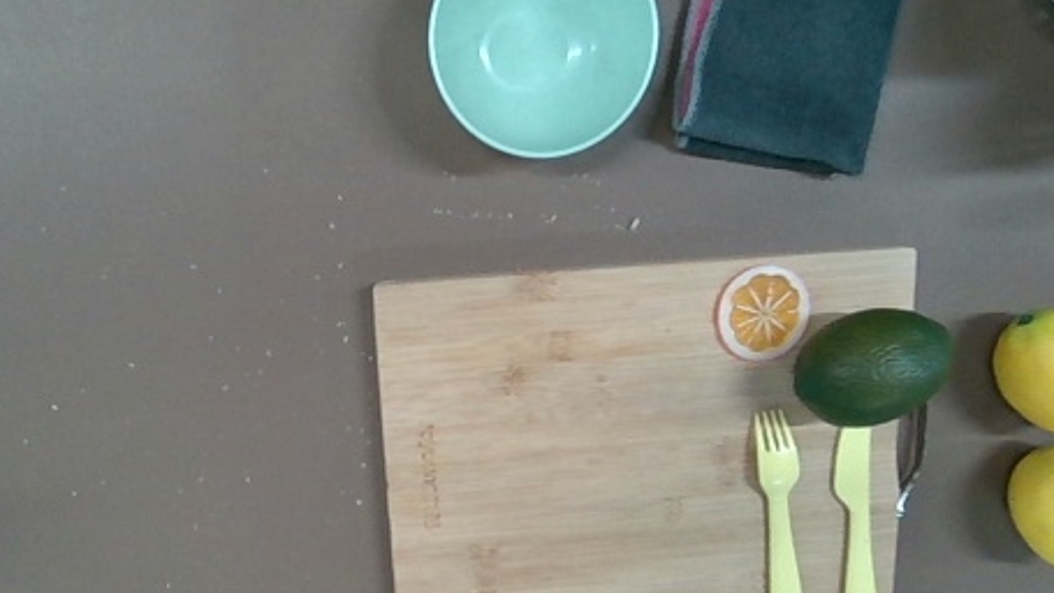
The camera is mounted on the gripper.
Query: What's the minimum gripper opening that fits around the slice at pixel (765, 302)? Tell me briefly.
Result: About 5.6 cm across.
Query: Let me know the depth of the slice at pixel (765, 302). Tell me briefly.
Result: 53.5 cm or so.
